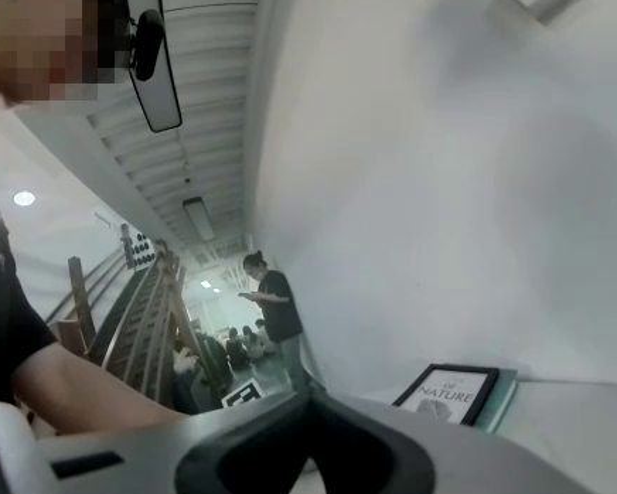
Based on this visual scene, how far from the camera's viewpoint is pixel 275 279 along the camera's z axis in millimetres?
1999

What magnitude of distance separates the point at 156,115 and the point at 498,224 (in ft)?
5.106

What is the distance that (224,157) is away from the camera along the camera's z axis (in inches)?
84.56

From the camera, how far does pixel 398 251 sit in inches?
22.38

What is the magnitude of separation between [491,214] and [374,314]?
550 mm

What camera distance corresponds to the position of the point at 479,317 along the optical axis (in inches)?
14.19

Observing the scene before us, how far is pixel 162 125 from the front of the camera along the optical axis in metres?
1.087

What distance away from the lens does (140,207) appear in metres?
1.988

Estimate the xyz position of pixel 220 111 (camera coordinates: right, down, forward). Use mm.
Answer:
(-707, -1130, 1576)

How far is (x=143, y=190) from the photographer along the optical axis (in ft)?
6.511

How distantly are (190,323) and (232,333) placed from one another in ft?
6.731

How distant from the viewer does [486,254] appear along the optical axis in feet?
1.099

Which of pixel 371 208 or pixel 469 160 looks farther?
pixel 371 208

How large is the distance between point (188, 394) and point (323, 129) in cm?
243.2

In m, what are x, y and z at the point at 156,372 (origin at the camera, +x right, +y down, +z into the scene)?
(-1.350, 1.049, 1.417)

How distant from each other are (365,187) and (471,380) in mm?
553

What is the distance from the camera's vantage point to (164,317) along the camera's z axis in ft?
6.727

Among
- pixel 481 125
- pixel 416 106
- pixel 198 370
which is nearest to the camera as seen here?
pixel 481 125

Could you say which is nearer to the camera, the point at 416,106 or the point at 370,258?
the point at 416,106

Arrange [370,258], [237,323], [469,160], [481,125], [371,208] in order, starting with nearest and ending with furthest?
1. [481,125]
2. [469,160]
3. [371,208]
4. [370,258]
5. [237,323]

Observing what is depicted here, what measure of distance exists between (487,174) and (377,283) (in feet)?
1.556

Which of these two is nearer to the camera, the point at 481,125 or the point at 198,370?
the point at 481,125

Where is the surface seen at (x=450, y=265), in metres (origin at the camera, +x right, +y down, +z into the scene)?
(0.311, 0.031, 0.417)
